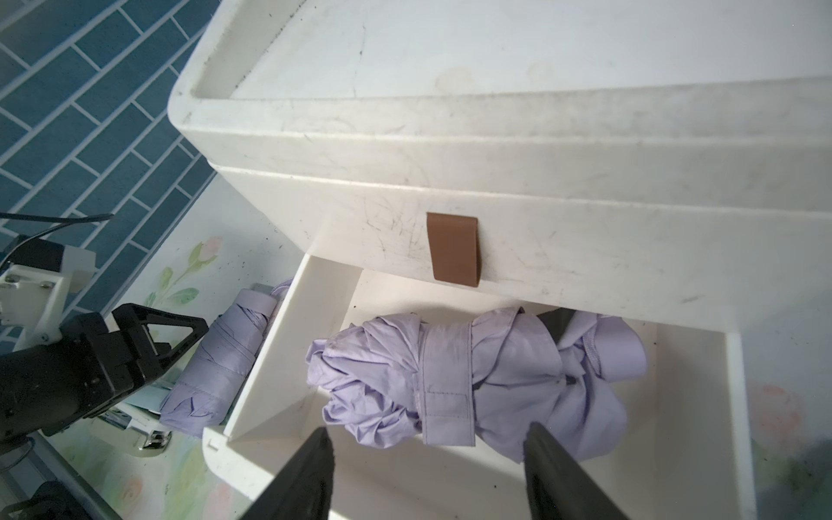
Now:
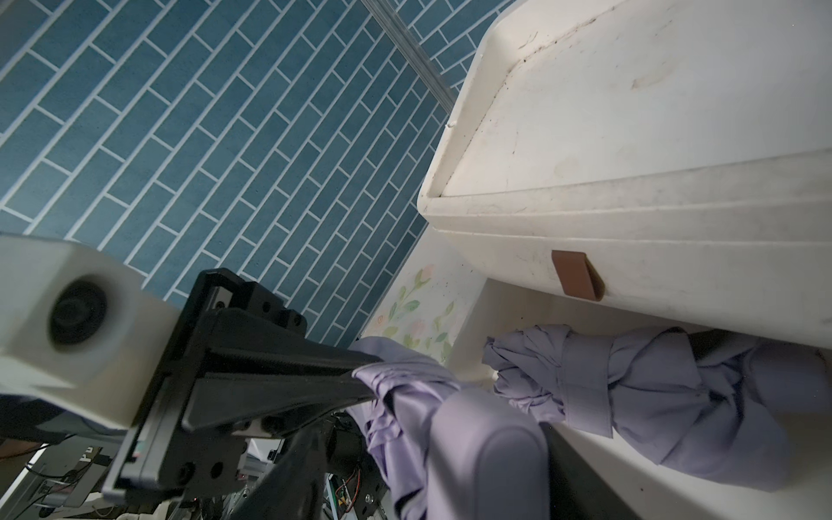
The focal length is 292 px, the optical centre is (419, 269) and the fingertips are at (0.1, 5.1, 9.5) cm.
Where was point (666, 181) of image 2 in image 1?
[645, 101]
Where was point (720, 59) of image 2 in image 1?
out of view
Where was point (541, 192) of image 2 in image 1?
[429, 103]
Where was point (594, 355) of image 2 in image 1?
[453, 351]
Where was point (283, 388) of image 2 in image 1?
out of view
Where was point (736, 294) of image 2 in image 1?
[627, 276]
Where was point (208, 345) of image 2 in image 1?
out of view
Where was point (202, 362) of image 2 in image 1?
out of view
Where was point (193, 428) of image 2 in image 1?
out of view
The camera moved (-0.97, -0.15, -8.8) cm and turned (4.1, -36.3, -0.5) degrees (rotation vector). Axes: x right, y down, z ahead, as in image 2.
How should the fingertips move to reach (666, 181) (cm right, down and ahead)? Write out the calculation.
Same point in image 1: (645, 101)
Lens distortion: small
Corrected for the turn = (645, 101) rotated by (-4.1, 36.3, 0.5) degrees = (1360, -124)
Disparity in x = 1360 - 666 = 694 px
Pixels from centre = 1360 - 419 = 941 px
Depth = (focal length * move right - pixels from centre * move ahead) / disparity = (292 * (-0.97) - 941 * (-8.8)) / 694 = (-283.24 - (-8280.8)) / 694 = 7997.56 / 694 = 11.5 cm
Right of the camera: about 9.7 cm
Down from the camera: about -3.2 cm
Offset = (right, down, depth) - fingertips = (9.7, -3.2, 11.5) - (0.1, 5.1, 9.5) = (9.6, -8.3, 2.0) cm
Would the fingertips close on that exact spot? no
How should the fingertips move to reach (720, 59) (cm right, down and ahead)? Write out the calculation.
Same point in image 1: out of view, so can't triangulate
Estimated depth: about 13.6 cm
Right of the camera: about 14.0 cm
Down from the camera: about -9.2 cm
Offset = (right, down, depth) - fingertips = (14.0, -9.2, 13.6) - (0.1, 5.1, 9.5) = (13.9, -14.3, 4.1) cm
Would the fingertips close on that exact spot? no
